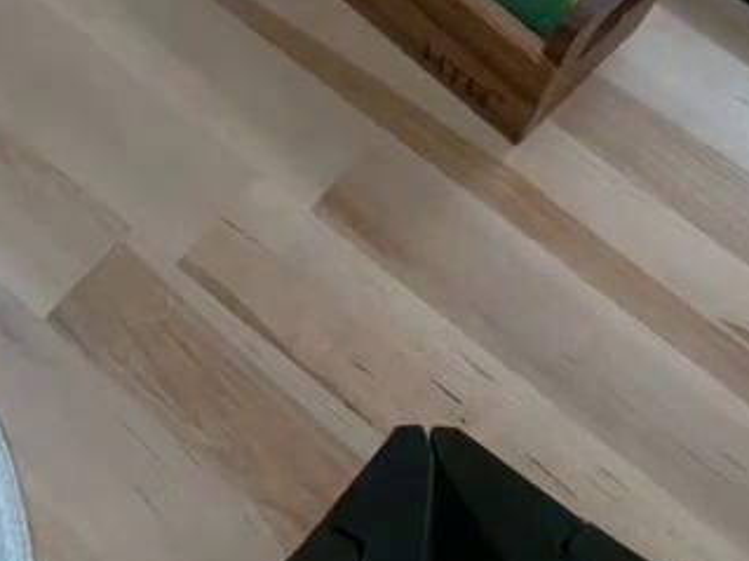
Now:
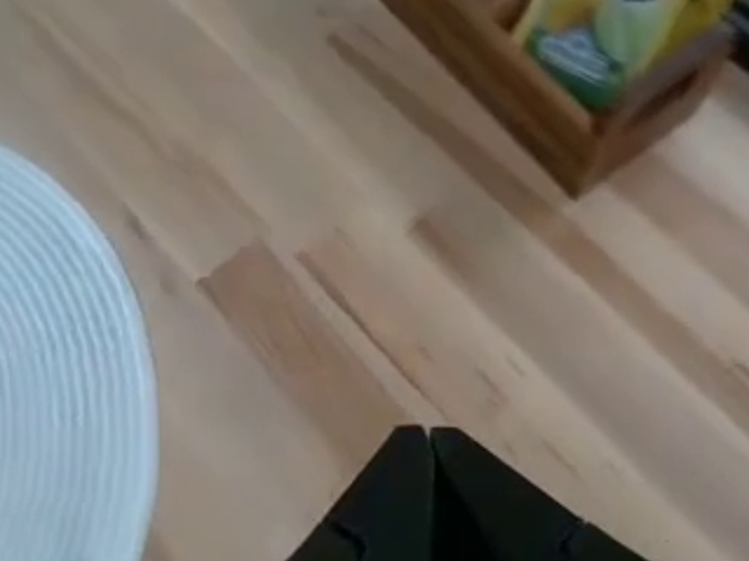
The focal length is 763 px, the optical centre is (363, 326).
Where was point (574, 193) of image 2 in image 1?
[516, 137]
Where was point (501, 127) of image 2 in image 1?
[410, 60]
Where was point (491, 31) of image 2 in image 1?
out of view
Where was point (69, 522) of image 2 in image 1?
out of view
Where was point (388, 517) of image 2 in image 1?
on the gripper
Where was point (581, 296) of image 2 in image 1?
[540, 266]
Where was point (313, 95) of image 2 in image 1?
[161, 39]
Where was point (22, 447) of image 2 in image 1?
out of view
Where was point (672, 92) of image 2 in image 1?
out of view
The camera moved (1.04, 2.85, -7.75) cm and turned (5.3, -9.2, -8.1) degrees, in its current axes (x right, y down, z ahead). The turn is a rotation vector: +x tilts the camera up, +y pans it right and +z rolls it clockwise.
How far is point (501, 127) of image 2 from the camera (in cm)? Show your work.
Same point in image 1: (410, 60)
Lens distortion: small
Corrected for the turn = (410, 60) rotated by (-5.3, 9.2, 8.1) degrees = (564, 149)
Disparity in x = 564 - 501 = 63 px
Pixels from centre = 564 - 363 = 201 px
Depth = (focal length · move right - pixels from centre · move ahead) / disparity = (763 · 1.04 - 201 · (-7.75)) / 63 = (793.52 - (-1557.75)) / 63 = 2351.27 / 63 = 37.3 cm
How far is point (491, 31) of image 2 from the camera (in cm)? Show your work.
Same point in image 1: out of view, so can't triangulate
Depth ≈ 33.8 cm
